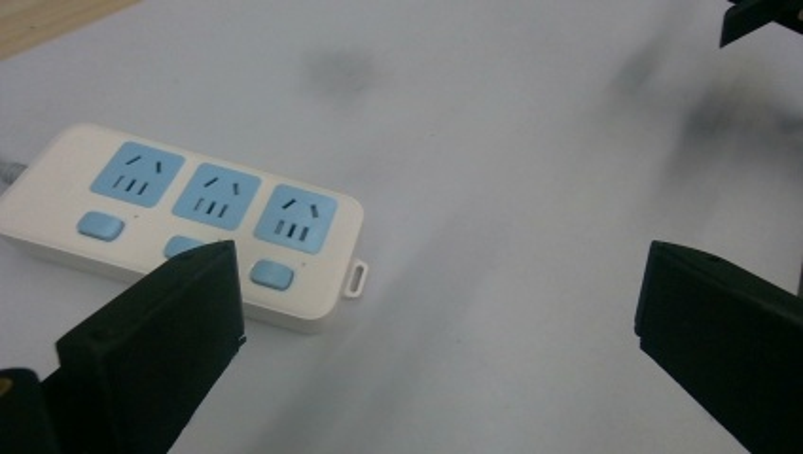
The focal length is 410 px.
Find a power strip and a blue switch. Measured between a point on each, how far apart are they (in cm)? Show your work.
Power strip: pixel (122, 199), depth: about 20.0 cm
Blue switch: pixel (101, 226), depth: about 19.1 cm
Gap in the image plane: about 1.4 cm
Depth gap = 20.0 - 19.1 = 0.9 cm
Straight-line distance = sqrt(gap in the image plane^2 + depth gap^2) = sqrt(1.4^2 + 0.9^2) = 1.7 cm
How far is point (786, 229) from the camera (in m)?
0.295
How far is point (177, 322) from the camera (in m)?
0.067
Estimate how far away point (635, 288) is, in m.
0.252
